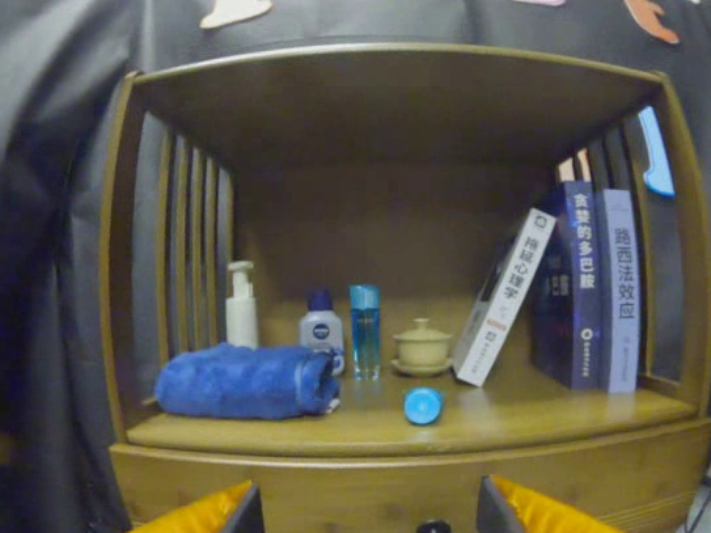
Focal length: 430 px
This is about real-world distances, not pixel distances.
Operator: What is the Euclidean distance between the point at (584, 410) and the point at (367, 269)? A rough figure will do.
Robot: 41 centimetres
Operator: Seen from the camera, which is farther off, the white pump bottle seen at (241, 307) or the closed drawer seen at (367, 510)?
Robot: the white pump bottle
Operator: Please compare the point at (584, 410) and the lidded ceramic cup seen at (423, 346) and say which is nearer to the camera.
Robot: the point at (584, 410)
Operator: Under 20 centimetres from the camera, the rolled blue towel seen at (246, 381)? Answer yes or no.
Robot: no
